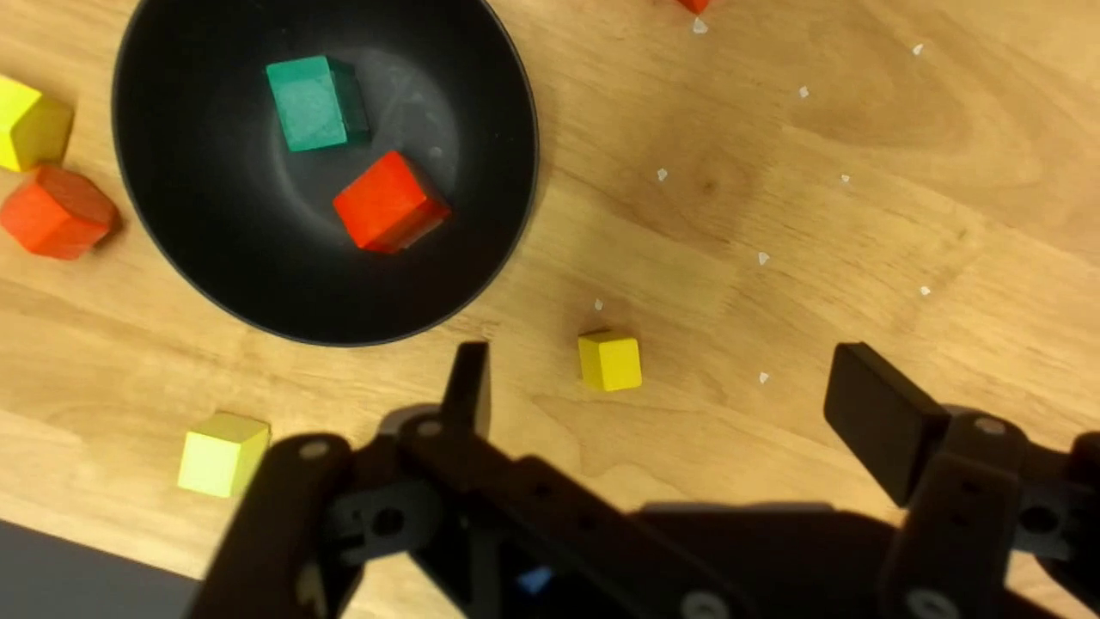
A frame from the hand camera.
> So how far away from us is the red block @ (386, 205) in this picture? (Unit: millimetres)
287
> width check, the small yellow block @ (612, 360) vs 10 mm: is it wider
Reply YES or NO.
YES
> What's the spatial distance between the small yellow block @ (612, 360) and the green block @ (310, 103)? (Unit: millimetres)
189
